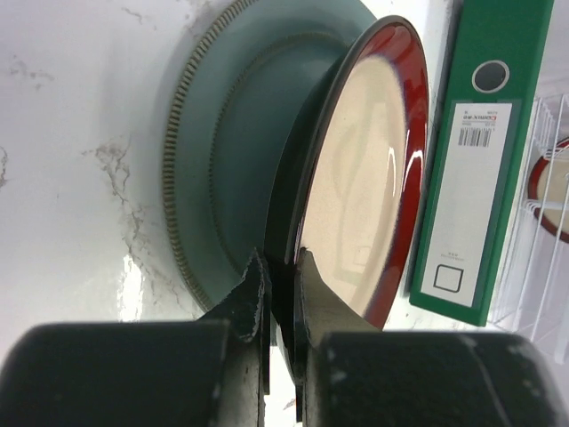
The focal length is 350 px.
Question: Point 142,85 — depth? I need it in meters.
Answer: It's 0.156 meters away.

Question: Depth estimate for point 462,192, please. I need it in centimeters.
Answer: 32.9 centimeters, roughly.

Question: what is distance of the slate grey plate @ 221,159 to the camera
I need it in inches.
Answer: The slate grey plate @ 221,159 sits about 7.1 inches away.

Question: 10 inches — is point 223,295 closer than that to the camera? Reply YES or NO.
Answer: YES

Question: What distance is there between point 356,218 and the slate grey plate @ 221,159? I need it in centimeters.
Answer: Roughly 9.4 centimeters in a straight line.

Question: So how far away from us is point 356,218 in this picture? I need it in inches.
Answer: Estimated at 8.8 inches.

